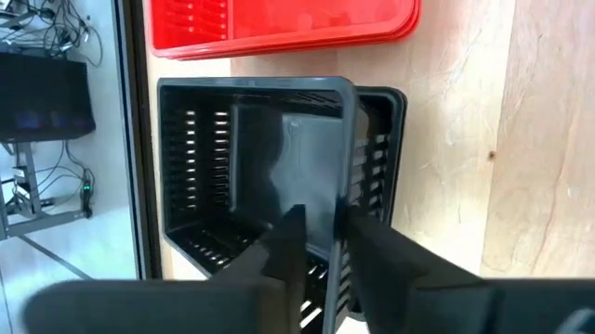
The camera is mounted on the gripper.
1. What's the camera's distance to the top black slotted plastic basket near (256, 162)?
About 22.1 centimeters
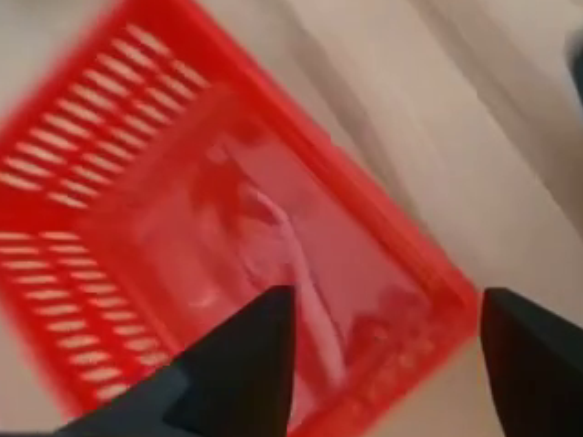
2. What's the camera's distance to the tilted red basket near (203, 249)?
About 23.0 centimeters
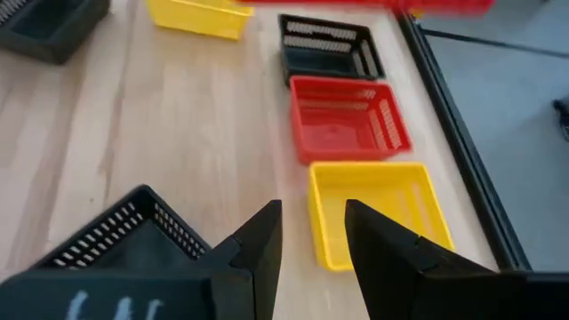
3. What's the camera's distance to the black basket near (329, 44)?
About 47.5 centimeters
